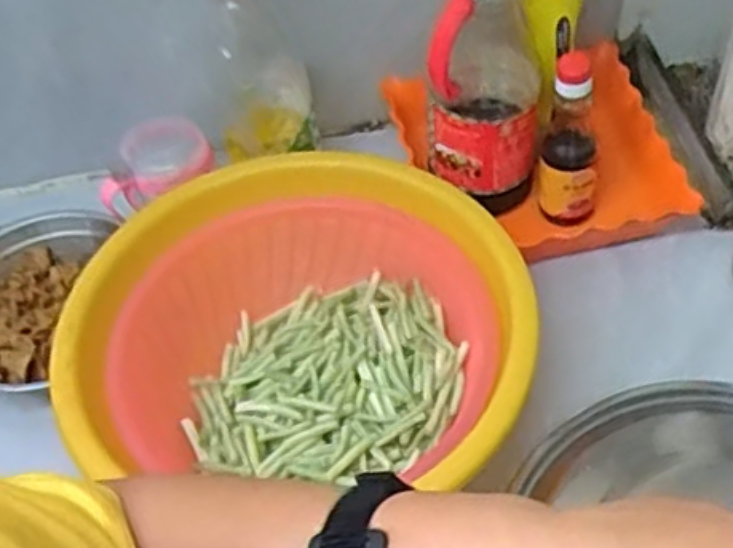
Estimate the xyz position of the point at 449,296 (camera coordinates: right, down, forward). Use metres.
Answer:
(0.072, 0.020, 0.775)

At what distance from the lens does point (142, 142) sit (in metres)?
0.859

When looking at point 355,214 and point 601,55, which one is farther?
point 601,55

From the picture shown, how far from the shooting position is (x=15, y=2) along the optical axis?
865 millimetres

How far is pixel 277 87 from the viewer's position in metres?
0.838

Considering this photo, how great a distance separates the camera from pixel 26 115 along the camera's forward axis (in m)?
0.957

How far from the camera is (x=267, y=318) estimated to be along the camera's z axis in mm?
787

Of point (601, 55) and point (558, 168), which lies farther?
point (601, 55)

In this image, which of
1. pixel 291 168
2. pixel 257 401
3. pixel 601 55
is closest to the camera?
pixel 257 401

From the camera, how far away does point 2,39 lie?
2.937ft

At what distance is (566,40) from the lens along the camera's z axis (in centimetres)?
78.5

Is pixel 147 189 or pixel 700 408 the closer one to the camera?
pixel 700 408

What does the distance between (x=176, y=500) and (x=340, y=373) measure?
0.316 metres

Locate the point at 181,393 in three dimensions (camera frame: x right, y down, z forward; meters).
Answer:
(-0.153, 0.100, 0.746)

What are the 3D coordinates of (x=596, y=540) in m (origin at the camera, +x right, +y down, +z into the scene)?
(0.086, 0.100, 0.324)

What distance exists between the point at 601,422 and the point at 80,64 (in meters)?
0.610

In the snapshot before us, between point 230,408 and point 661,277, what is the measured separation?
0.399m

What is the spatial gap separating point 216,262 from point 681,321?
1.339 feet

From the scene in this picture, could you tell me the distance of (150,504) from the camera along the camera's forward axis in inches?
15.42

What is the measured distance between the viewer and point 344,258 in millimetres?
782

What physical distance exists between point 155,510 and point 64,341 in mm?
316

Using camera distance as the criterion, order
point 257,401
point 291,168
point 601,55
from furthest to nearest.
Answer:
1. point 601,55
2. point 291,168
3. point 257,401

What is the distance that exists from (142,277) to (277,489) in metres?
0.362
